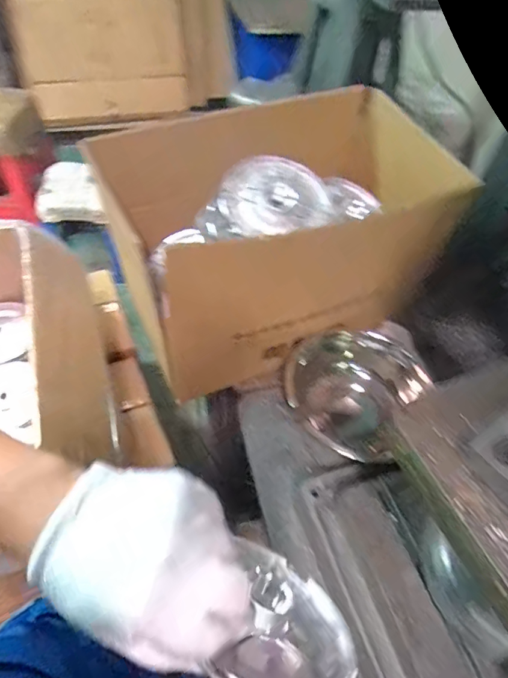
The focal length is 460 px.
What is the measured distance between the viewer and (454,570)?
1.644ft

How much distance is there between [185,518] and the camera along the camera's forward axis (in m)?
0.245

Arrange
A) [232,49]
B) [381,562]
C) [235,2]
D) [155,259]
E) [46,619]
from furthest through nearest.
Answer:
[232,49]
[235,2]
[155,259]
[381,562]
[46,619]

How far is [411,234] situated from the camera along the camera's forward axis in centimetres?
65.0

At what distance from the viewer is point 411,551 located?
1.788 ft

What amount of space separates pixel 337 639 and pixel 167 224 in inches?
25.06

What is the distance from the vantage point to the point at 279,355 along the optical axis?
0.743 meters

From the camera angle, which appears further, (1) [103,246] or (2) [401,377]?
(1) [103,246]

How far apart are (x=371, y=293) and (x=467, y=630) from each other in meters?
0.450

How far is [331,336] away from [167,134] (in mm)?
389

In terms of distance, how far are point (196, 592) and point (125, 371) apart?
2.389 feet

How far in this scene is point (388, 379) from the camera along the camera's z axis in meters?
0.696

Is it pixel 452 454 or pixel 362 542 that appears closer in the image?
pixel 452 454

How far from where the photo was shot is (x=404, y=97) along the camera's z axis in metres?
1.529

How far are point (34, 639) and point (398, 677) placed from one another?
0.381m

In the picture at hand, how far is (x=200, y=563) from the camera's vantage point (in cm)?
23.2

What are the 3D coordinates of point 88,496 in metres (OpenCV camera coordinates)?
(-0.090, 0.085, 0.250)

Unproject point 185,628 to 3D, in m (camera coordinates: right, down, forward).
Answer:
(-0.034, 0.143, 0.227)

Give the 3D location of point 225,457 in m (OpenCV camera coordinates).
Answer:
(-0.069, 0.286, 1.107)

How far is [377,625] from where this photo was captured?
518 mm

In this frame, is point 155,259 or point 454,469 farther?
point 155,259

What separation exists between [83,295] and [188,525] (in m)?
0.731

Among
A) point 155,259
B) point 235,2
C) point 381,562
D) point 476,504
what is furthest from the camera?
point 235,2
